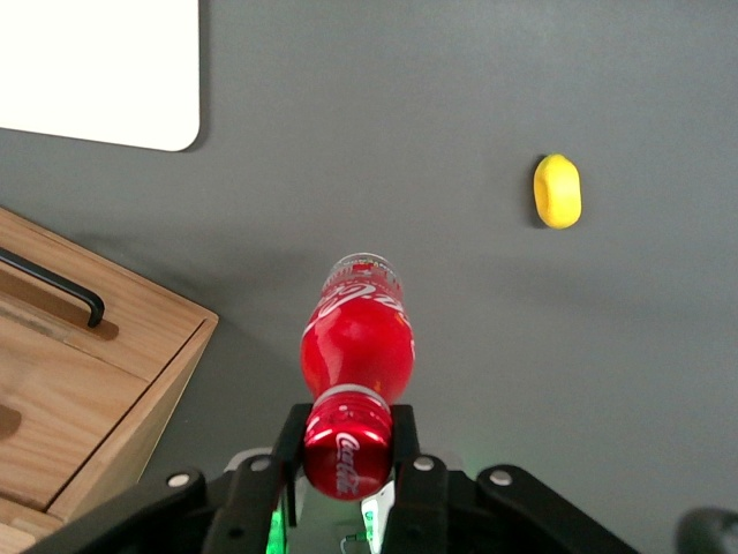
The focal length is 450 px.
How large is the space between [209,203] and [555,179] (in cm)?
39.9

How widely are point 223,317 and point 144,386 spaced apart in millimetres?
173

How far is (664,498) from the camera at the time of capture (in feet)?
2.36

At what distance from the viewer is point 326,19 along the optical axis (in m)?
0.46

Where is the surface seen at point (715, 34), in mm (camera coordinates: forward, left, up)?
(468, -361, 258)

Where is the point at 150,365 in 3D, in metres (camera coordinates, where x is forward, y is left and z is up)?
(0.450, 0.228, -0.089)

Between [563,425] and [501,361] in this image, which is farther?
[563,425]

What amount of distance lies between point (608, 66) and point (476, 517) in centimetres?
52.8

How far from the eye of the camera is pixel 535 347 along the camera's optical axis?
24.03 inches

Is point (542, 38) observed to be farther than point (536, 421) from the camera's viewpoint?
No

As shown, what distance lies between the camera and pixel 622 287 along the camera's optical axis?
0.58 m

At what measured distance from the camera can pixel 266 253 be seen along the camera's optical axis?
55.6 cm

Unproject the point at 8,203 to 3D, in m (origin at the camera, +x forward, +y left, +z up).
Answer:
(0.531, 0.441, 0.089)

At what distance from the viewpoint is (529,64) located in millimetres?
477

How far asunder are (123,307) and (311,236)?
0.749ft

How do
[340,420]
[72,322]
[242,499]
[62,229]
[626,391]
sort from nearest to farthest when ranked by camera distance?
[242,499] < [340,420] < [72,322] < [62,229] < [626,391]

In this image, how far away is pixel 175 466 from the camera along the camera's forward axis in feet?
2.25

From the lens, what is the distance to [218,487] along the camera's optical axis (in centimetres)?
10.2

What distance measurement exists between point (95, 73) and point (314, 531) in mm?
728

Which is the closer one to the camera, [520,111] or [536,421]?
[520,111]

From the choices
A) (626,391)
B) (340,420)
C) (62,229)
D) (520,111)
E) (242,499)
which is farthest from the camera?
(626,391)

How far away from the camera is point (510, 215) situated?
1.772 ft

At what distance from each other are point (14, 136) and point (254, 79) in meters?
0.29
